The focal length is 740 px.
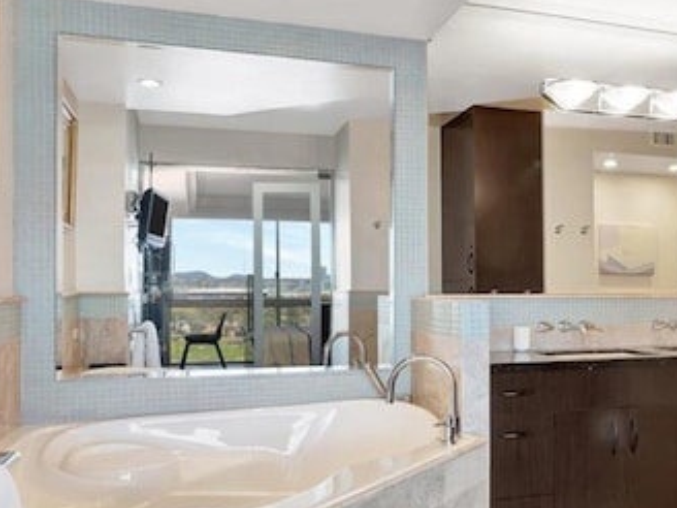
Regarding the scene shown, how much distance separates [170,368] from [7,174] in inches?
36.9

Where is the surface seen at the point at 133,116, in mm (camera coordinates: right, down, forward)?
(-817, -549, 3278)

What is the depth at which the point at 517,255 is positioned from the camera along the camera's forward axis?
141 inches

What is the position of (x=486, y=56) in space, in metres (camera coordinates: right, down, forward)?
(0.73, -0.97, 3.69)

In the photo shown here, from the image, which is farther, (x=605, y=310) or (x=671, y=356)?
(x=605, y=310)

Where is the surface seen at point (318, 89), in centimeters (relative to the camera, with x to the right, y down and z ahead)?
(-7, -71, 337)

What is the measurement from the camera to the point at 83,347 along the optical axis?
124 inches

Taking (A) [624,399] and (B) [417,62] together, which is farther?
(B) [417,62]

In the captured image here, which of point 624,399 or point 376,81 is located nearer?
point 624,399

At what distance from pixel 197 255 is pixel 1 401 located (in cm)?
94

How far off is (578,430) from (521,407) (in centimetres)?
28

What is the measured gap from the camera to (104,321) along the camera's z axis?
3.18 m

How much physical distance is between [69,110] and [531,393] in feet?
6.94

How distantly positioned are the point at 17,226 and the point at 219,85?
965 mm

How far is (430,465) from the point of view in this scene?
83.1 inches

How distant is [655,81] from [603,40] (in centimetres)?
46

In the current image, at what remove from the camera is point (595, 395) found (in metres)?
2.84

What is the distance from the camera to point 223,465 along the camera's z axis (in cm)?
290

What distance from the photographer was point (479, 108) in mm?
3699

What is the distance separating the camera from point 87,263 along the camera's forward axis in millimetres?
3192

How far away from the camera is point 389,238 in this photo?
3.37 metres
